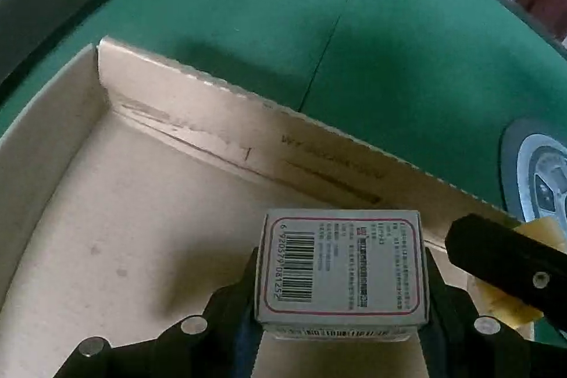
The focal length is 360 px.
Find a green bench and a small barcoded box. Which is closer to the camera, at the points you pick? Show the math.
Green bench: pixel (337, 7), depth ~ 23.0 cm
Small barcoded box: pixel (342, 268), depth ~ 9.1 cm
Depths: 9.1 < 23.0
Closer to the camera: small barcoded box
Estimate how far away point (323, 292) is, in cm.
8.7
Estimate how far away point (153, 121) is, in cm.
12.3
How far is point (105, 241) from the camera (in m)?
0.101
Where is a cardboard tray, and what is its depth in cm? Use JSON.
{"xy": [46, 239], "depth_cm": 9.1}
